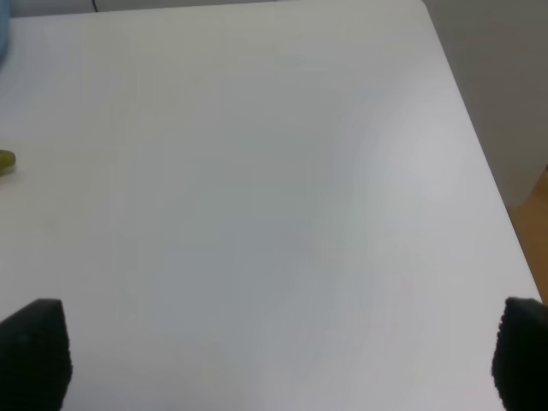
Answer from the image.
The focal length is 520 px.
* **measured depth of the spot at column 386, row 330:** 40 centimeters
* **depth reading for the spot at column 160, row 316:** 40 centimeters
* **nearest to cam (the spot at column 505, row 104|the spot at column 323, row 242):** The spot at column 323, row 242
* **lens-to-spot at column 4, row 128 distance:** 52 centimeters
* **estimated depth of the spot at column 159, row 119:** 54 centimeters
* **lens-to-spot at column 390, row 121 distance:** 54 centimeters
